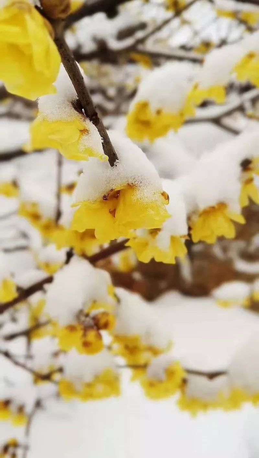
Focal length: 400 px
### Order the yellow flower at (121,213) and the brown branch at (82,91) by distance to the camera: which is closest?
The brown branch.

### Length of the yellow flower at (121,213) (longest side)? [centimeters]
2.7cm.

